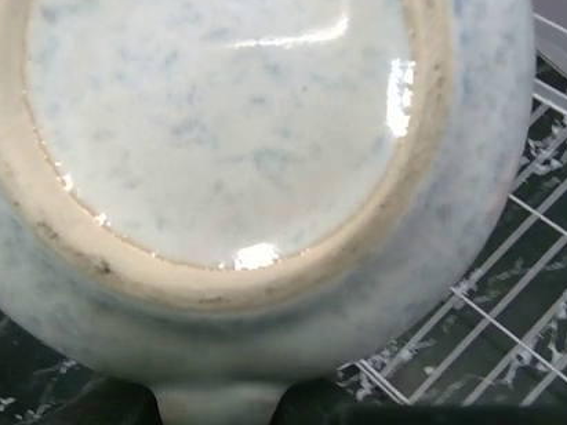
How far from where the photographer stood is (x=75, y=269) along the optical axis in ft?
0.202

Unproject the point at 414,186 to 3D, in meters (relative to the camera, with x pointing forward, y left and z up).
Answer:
(0.065, -0.015, 0.003)

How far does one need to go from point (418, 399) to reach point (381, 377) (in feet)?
0.095

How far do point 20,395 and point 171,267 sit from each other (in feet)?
1.551

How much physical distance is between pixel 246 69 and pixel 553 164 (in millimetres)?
449

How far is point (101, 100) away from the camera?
63mm

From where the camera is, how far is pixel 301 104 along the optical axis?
6.4cm

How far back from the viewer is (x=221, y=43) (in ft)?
0.206

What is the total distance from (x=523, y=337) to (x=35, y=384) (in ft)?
1.310

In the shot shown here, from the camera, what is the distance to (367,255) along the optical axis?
0.066 meters

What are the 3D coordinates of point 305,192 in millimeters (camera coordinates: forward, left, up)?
(64, -3, 2)

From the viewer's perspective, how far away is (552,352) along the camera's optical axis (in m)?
0.374

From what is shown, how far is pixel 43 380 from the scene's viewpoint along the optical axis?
455mm

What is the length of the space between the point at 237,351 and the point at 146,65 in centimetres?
3.8

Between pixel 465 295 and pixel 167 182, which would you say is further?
pixel 465 295

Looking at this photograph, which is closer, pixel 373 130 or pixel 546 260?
pixel 373 130

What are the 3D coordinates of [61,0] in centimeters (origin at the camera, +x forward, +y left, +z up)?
(6.3, 2.5, 2.4)

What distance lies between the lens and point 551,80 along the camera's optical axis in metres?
0.496

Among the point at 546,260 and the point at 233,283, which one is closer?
the point at 233,283

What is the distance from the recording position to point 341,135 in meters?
0.064
